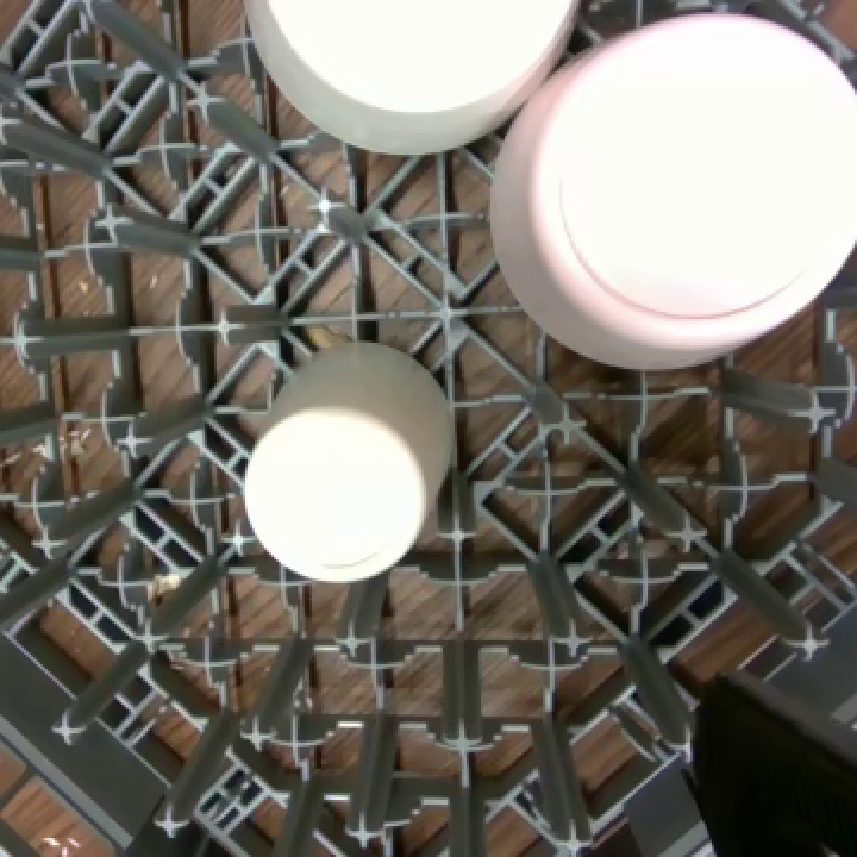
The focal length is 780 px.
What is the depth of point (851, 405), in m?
0.286
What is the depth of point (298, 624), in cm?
36.1
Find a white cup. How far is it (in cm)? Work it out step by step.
Pixel: (689, 163)
Endpoints: (610, 44), (756, 336)
Span in the image = √((756 − 610)² + (336 − 44)²) = 326 px
Physical span ≈ 9.7 cm
Depth = focal length × physical span ÷ span in the image = 780 × 9.7 ÷ 326 = 23.2 cm
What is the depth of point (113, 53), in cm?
33.3
